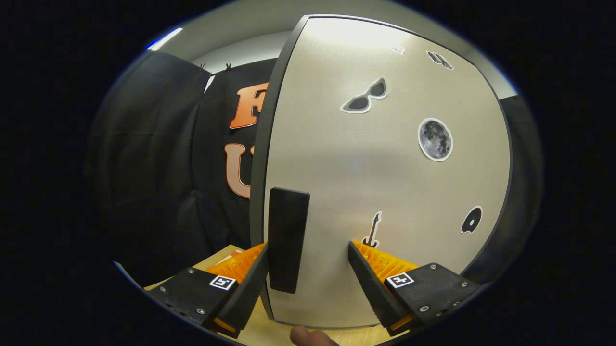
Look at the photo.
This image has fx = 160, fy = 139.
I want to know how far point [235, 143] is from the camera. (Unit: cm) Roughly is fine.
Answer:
Around 66 cm.
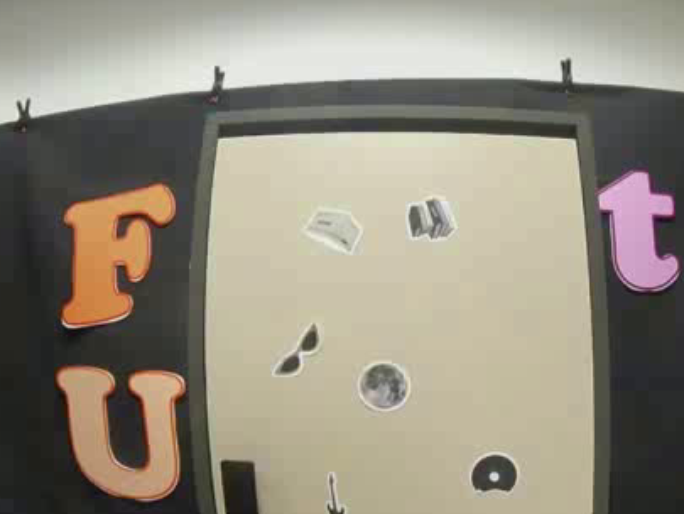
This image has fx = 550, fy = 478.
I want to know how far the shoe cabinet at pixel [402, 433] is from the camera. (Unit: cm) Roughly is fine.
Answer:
Around 42 cm.
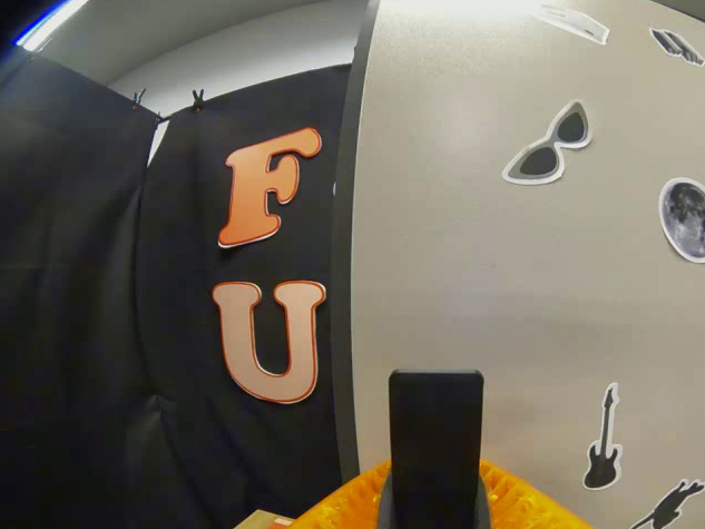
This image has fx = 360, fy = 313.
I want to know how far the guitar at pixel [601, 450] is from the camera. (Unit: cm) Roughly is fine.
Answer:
Around 10 cm.
